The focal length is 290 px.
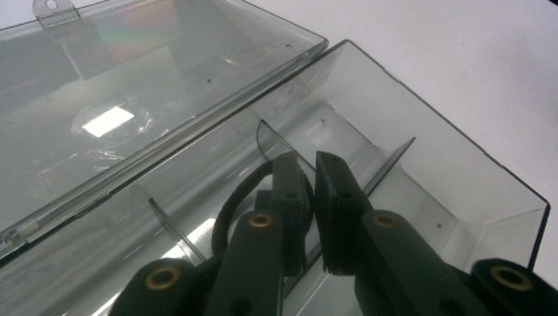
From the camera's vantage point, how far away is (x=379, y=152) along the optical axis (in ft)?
0.570

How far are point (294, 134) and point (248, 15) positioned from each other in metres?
0.104

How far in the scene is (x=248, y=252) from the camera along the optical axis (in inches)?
2.34

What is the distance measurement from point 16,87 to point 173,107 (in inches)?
2.84

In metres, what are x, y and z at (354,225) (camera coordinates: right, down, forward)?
(0.019, 0.017, 0.073)

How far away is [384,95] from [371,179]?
0.046m

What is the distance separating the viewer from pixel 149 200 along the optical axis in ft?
0.351

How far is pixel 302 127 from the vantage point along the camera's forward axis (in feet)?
0.552

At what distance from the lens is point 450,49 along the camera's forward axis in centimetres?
25.2

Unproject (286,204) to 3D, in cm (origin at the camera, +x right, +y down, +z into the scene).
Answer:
(0.2, 1.2, 7.5)

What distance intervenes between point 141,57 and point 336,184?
0.466ft

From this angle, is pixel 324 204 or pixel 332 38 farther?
pixel 332 38

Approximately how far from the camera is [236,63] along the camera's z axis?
0.589 feet

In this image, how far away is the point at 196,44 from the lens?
0.587ft

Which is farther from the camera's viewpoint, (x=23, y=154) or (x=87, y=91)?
(x=87, y=91)

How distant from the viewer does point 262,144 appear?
0.144 meters

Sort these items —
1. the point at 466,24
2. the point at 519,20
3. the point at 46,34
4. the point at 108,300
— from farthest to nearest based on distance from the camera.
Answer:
the point at 519,20 > the point at 466,24 > the point at 46,34 > the point at 108,300

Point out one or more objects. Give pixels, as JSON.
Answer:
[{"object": "ring", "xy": [227, 204]}]
